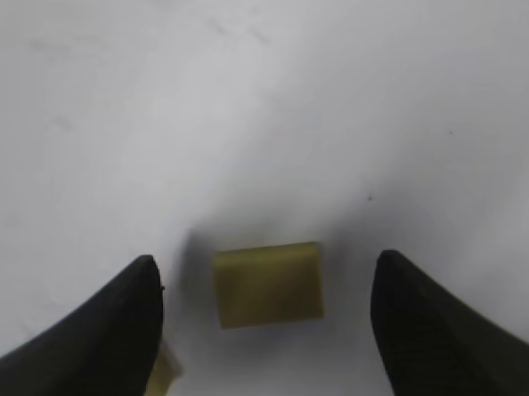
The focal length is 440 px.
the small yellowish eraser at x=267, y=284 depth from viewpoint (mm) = 125
